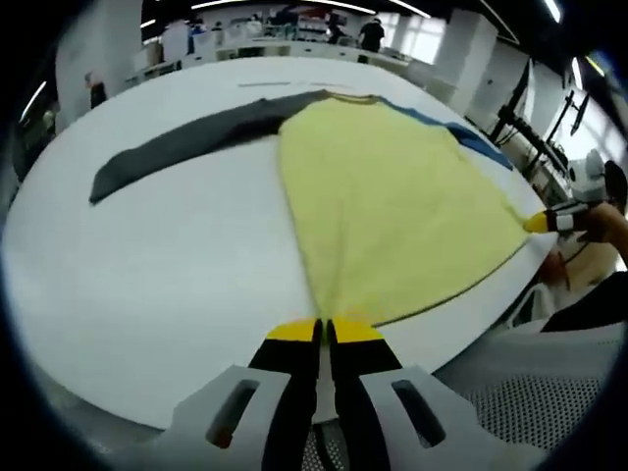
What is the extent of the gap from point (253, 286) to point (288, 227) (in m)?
0.056

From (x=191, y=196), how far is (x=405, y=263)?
201 mm

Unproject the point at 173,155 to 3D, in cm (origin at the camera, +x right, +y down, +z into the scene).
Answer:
(-18.4, -9.2, 19.6)

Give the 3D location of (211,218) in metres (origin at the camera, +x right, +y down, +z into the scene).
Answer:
(-0.094, -0.010, 0.159)

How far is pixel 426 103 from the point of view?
523mm

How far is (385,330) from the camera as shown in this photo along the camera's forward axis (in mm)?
127

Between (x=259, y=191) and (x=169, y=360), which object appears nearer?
(x=169, y=360)

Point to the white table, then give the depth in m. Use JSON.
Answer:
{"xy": [177, 285], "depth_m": 0.121}

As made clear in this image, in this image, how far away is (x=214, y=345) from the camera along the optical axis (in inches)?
4.09

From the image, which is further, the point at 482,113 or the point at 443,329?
the point at 482,113

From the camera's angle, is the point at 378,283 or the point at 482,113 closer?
the point at 378,283

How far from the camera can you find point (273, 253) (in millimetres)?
150

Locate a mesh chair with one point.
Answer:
(510, 392)

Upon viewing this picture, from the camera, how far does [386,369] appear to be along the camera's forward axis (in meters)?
0.065

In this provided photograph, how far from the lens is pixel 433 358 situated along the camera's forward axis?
11.5cm

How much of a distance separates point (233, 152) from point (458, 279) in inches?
10.68

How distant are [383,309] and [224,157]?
0.716 ft

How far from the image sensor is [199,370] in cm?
9.1

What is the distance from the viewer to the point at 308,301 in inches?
5.23
